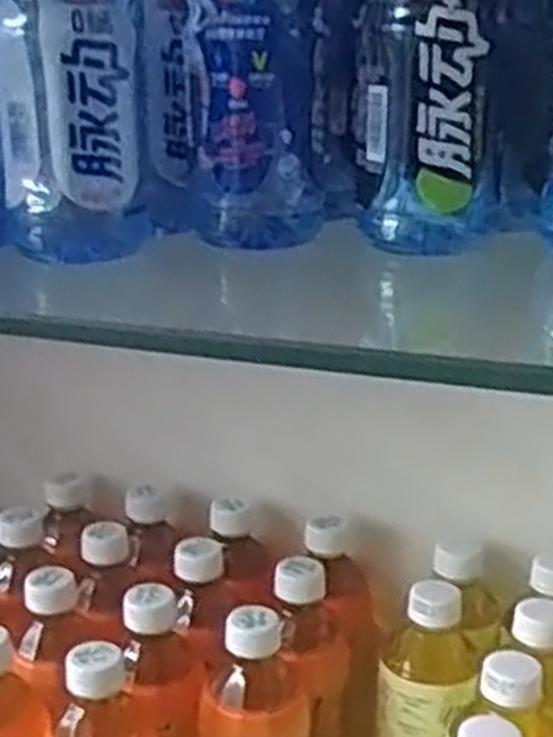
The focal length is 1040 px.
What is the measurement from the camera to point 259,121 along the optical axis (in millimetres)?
512

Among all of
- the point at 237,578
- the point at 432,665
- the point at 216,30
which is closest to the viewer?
the point at 216,30

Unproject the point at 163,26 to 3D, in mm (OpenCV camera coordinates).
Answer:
(-57, -168, 538)

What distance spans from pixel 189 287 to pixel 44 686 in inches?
10.11

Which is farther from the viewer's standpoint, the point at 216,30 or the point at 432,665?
the point at 432,665

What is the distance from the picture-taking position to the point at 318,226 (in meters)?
0.544

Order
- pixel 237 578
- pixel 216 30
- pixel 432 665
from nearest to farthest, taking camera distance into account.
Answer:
pixel 216 30 → pixel 432 665 → pixel 237 578

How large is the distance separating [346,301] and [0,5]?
215 mm

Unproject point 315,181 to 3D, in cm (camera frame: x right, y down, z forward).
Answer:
(1.9, -9.1, 53.4)

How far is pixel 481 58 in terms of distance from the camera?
49.3 centimetres

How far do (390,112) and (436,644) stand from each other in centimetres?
31.7

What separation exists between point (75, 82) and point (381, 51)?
141mm

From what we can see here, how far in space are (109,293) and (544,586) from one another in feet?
1.052

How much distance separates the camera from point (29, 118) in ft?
1.586

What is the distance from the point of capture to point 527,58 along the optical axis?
54.7 cm

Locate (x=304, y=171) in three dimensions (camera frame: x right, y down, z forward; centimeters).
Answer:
(1.3, -9.6, 52.9)

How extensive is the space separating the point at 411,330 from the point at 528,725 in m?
0.217

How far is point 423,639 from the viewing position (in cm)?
62.7

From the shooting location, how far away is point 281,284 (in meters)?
0.555

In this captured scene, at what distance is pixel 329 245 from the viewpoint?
1.793 feet

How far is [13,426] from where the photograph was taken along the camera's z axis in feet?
2.732

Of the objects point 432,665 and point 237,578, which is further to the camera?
point 237,578
